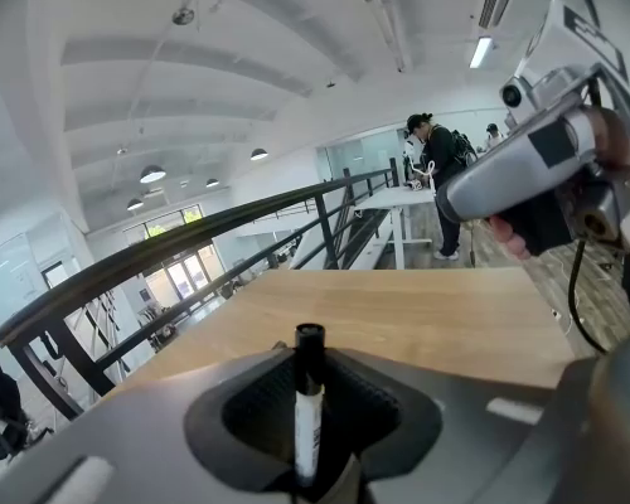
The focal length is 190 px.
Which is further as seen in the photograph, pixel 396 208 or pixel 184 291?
pixel 184 291

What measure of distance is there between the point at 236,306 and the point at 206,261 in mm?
8112

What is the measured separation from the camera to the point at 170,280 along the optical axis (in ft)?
20.396

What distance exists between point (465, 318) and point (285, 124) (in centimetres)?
647.8

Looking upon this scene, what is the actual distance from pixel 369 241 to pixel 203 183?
6.451 meters

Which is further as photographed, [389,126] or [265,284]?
[389,126]

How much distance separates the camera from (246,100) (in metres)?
3.965

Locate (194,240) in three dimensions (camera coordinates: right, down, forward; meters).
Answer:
(-0.419, -0.044, 0.596)

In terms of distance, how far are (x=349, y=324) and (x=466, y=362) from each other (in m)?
0.207

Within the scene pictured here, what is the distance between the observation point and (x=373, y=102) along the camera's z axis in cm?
409.4

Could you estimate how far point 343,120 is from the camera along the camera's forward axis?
461.3 cm

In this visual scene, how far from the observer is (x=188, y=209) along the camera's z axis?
623.3 cm

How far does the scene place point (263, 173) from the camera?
245.58 inches

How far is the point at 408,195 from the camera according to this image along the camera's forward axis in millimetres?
1492

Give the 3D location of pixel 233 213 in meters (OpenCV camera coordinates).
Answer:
(-0.332, -0.160, 0.736)

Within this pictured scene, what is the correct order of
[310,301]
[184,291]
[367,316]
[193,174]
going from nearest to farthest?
[367,316]
[310,301]
[193,174]
[184,291]

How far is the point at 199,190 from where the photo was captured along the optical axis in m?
6.126
